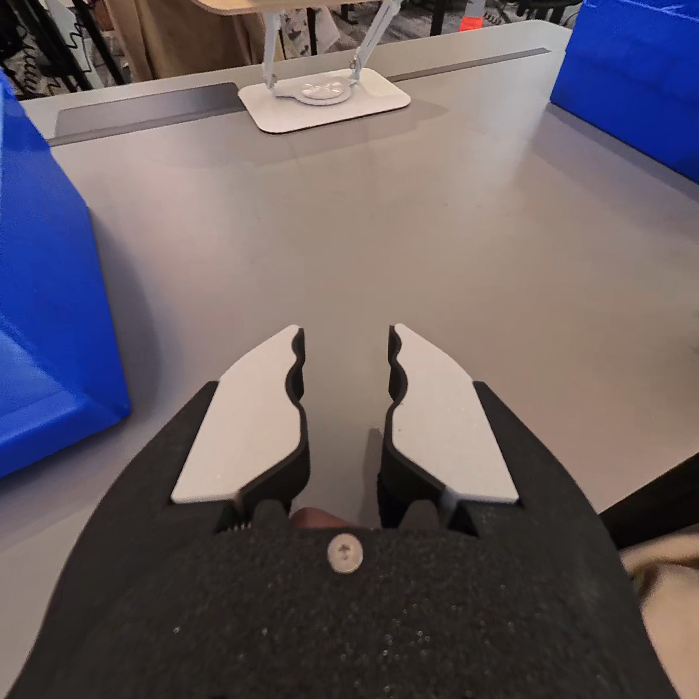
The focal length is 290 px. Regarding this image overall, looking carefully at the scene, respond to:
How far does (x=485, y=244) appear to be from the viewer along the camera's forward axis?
26.7 centimetres

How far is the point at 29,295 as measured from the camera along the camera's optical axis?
0.420 feet

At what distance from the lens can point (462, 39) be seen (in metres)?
0.578

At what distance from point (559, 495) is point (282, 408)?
68 mm

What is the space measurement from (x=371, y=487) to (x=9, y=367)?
185 mm

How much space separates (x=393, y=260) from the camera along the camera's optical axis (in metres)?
0.259

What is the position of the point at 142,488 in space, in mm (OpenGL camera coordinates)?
(-44, -30, -62)

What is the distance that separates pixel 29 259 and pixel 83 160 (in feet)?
1.070

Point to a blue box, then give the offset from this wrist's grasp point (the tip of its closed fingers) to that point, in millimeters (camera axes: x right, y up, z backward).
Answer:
(49, 302), offset (-144, 13, 1)

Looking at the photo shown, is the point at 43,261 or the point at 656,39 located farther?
the point at 656,39

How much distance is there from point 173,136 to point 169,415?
392 millimetres

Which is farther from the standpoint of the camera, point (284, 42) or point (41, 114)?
point (284, 42)

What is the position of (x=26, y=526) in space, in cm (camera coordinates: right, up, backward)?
(-17.2, -9.4, -15.6)

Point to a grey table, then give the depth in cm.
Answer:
(378, 234), 27.7 cm

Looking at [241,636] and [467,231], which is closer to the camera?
[241,636]

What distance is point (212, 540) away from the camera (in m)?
0.051

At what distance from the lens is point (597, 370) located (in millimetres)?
200

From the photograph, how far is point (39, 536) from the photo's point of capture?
0.504 ft

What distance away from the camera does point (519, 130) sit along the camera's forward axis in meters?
0.380
